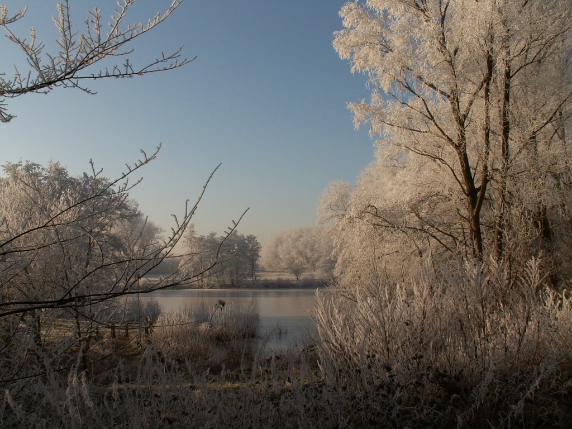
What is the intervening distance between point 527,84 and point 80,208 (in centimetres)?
1046

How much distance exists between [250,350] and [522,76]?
9.89 meters

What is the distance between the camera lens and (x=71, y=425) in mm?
2951

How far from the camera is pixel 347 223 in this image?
1107cm

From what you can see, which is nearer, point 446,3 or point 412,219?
point 446,3

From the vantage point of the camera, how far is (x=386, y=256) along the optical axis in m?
11.9

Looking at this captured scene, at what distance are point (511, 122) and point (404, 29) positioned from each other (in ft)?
10.6

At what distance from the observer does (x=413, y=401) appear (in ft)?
14.3

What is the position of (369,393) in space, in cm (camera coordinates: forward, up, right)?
(389, -162, 76)

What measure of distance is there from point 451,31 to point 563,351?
7.51 metres

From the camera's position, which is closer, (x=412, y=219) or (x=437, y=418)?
(x=437, y=418)

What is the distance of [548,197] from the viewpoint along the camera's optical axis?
34.1 ft

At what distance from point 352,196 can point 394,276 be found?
2.66m

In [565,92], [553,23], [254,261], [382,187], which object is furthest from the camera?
[254,261]

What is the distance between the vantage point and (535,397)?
4.46 m

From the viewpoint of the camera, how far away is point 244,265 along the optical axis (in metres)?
40.3

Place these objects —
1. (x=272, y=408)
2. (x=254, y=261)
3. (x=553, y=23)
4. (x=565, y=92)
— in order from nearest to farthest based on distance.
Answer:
(x=272, y=408)
(x=553, y=23)
(x=565, y=92)
(x=254, y=261)

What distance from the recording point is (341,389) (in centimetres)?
382

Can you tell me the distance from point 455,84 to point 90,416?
28.9 feet

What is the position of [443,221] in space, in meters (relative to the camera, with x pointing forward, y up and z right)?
(11.84, -0.19, 4.33)

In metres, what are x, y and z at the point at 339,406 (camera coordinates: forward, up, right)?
(3.71, -1.66, 0.46)

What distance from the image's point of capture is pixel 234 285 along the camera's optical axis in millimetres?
38312

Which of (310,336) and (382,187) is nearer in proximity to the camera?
(310,336)
